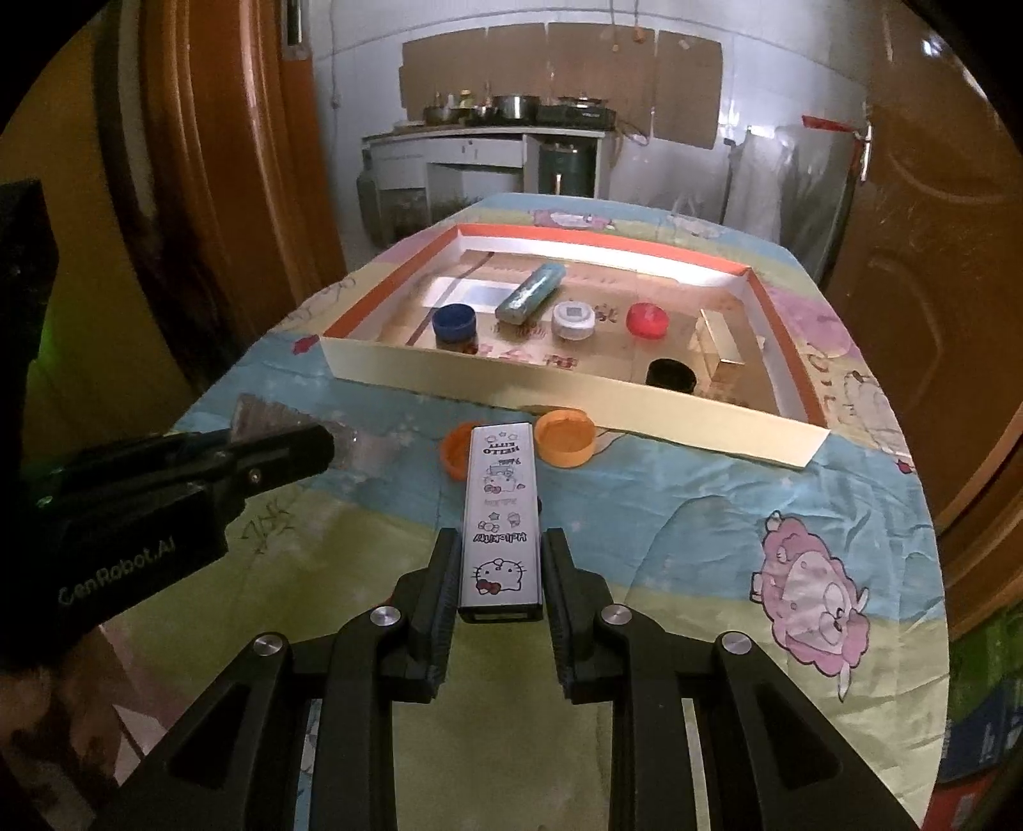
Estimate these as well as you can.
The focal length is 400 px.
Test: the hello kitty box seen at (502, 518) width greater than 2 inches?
No

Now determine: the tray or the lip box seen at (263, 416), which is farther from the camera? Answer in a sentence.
The tray is deeper.

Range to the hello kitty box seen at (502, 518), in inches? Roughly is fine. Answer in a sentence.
I'd say 5 inches.

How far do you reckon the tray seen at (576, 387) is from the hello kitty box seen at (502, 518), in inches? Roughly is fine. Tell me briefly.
Estimated: 3 inches.

